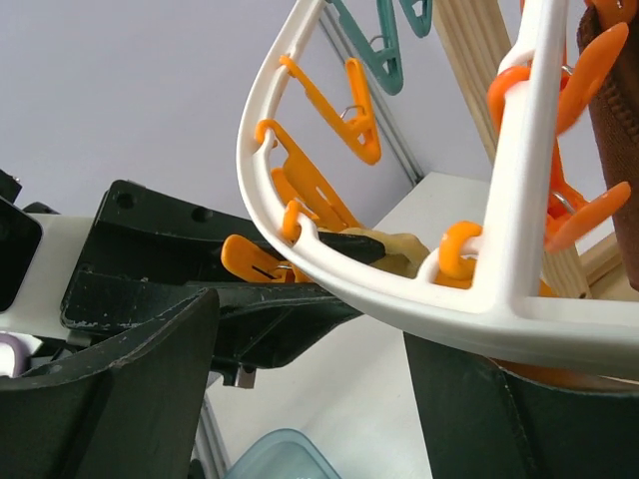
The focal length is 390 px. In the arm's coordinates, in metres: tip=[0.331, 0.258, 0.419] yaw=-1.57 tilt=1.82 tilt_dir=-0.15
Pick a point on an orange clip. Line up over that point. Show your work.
Orange clip: at (366, 155)
Where the gripper would land: (309, 295)
Error right in the picture ≈ 0.039 m
Error up in the picture ≈ 0.065 m
Picture right, in the arm's axes = (cos(yaw), sin(yaw)) = (cos(-1.57), sin(-1.57)) = (0.001, -1.000)
Picture up, in the arm's axes = (-sin(yaw), cos(yaw)) = (1.000, 0.001)
Move = error right × picture right + error up × picture up = 0.039 × (0.001, -1.000) + 0.065 × (1.000, 0.001) = (0.065, -0.039) m
Goal = tip + move = (0.331, 0.258) + (0.065, -0.039) = (0.396, 0.219) m
Length of the move = √(0.065² + (-0.039)²) = 0.076 m
Lined up to begin with (within 0.02 m)? 0.076 ≥ 0.02, so no
